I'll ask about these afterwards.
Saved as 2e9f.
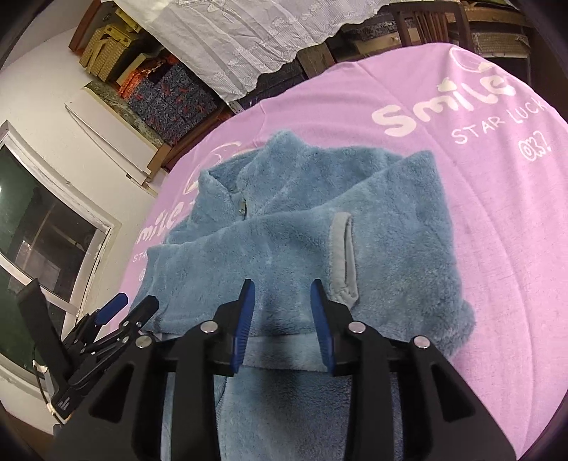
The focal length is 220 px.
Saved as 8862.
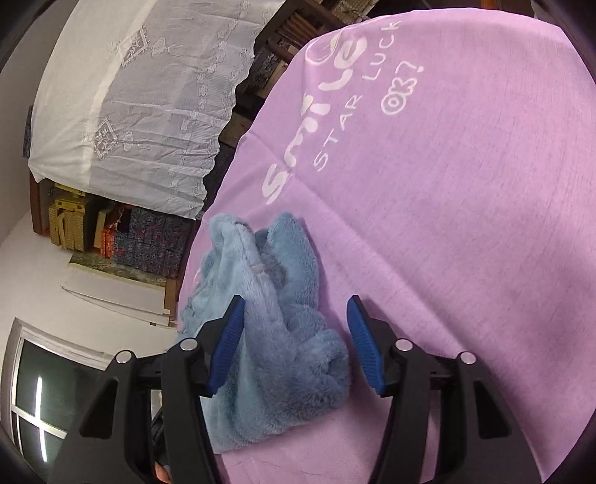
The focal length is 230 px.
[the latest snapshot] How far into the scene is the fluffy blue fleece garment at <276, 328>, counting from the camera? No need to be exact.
~5 inches.
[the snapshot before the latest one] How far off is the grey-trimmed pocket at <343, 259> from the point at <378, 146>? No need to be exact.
~6 inches.
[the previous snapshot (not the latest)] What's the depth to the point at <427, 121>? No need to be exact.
~7 inches.
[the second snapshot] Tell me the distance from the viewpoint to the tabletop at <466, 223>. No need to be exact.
~3 inches.
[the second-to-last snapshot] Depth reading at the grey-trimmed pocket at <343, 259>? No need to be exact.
~5 inches.
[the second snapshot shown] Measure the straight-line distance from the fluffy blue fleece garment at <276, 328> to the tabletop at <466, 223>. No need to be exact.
~4 inches.
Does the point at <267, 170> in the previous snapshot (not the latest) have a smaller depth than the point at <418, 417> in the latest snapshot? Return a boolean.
False
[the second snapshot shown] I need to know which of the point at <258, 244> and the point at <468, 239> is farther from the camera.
The point at <258, 244>.
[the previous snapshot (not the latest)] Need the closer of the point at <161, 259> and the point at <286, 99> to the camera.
The point at <161, 259>.
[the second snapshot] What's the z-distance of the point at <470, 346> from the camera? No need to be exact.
~3 inches.
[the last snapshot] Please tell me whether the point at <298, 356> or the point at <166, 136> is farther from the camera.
The point at <166, 136>.
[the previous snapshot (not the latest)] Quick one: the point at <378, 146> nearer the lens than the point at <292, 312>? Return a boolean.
False
